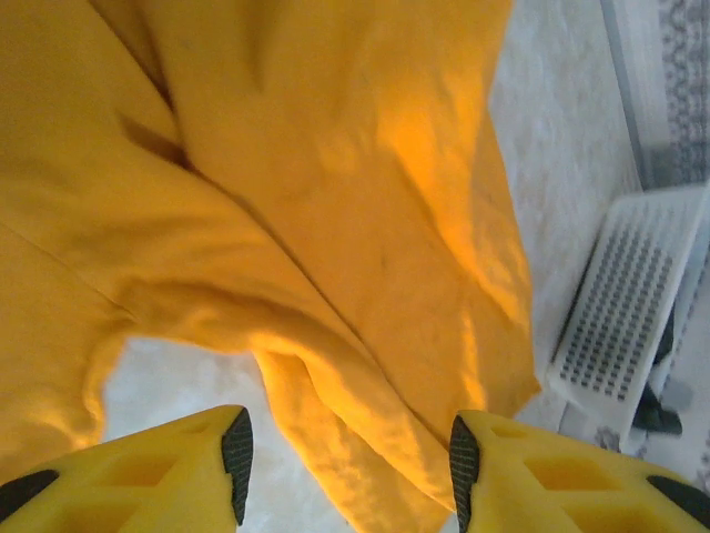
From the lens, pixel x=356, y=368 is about 9.5in away.
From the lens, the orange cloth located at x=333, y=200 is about 9.1in away.
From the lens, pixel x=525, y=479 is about 2.5in away.
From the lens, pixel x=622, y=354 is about 19.6in away.
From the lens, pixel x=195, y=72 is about 6.0in away.
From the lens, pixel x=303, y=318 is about 8.4in away.
